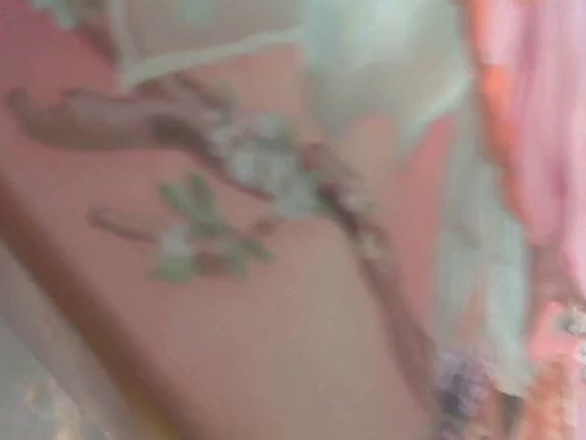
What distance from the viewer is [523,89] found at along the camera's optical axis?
100 mm

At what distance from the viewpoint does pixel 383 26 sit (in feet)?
0.25

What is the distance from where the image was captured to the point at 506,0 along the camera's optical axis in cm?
9.5

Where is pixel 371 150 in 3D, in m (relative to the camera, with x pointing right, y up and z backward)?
(0.007, 0.006, -0.075)

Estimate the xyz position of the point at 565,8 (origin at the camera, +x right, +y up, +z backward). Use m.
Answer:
(0.037, 0.029, -0.111)

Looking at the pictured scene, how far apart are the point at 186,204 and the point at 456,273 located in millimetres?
40

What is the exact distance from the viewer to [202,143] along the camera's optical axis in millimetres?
60

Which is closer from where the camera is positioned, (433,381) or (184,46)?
(184,46)

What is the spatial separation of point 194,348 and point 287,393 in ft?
0.04

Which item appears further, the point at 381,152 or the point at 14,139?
the point at 381,152

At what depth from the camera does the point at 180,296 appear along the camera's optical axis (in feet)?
0.20

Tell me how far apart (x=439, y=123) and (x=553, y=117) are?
33mm

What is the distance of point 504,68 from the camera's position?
0.10 m

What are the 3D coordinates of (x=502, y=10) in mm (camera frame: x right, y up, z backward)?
(24, 24, -94)

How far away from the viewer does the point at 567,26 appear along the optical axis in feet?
0.37

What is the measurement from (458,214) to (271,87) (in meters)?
0.03

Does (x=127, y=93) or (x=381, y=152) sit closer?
(x=127, y=93)

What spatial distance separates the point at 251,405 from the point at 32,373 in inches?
3.55

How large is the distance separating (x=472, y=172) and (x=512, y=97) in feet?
0.04

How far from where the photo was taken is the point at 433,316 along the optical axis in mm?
84

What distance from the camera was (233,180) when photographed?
0.203ft
